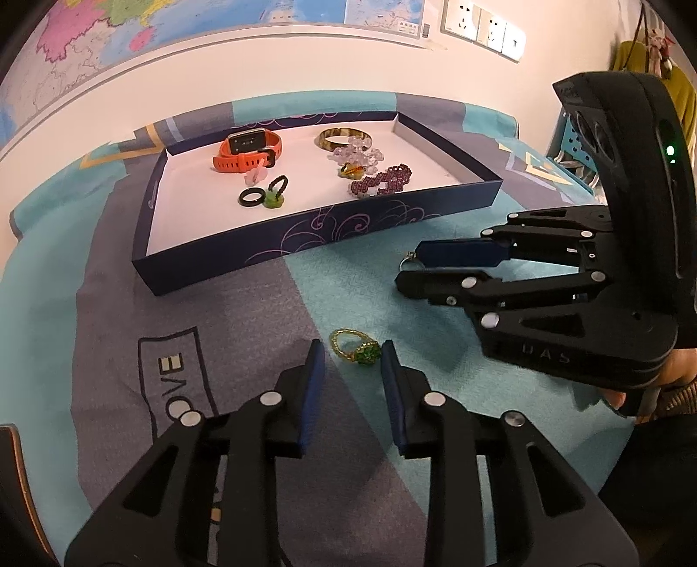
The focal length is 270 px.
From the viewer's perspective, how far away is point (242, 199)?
0.628 feet

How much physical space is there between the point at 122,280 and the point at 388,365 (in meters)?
0.183

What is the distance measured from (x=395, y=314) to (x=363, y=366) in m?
0.036

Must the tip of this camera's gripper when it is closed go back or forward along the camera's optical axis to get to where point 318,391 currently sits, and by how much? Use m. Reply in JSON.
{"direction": "back", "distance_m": 0.035}

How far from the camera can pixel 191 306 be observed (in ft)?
0.446

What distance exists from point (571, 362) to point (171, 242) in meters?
0.236

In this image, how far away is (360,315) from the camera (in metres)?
0.145

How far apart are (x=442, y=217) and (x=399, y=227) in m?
0.044

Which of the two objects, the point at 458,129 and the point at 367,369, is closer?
the point at 367,369

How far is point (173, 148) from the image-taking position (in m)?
0.215

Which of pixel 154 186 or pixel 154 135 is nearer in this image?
pixel 154 186

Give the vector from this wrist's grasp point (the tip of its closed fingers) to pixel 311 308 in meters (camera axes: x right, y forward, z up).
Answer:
(-0.021, 0.014, 0.020)

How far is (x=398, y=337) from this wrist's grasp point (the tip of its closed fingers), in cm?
2.7

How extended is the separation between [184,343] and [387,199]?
15.0cm

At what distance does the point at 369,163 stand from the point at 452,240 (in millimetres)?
127

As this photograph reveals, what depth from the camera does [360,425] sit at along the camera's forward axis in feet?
0.353

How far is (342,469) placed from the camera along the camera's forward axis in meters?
0.094

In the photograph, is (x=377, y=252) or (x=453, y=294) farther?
(x=377, y=252)

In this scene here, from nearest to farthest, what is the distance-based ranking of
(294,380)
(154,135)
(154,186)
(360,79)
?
(294,380) → (154,186) → (154,135) → (360,79)

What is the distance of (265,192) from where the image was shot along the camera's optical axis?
0.676ft

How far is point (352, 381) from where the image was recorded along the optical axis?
0.121 metres

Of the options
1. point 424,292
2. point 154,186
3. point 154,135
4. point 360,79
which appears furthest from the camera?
point 360,79

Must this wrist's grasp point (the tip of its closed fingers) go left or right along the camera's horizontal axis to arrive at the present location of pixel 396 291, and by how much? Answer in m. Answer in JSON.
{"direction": "right", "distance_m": 0.027}

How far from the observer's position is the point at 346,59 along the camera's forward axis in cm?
29.5

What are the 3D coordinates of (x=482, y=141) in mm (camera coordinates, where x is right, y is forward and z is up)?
(221, 367, 235)

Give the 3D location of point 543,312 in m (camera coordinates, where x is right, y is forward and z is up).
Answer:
(0.071, 0.080, -0.011)

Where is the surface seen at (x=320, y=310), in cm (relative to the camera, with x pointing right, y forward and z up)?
(-1.7, 14.5, -1.6)
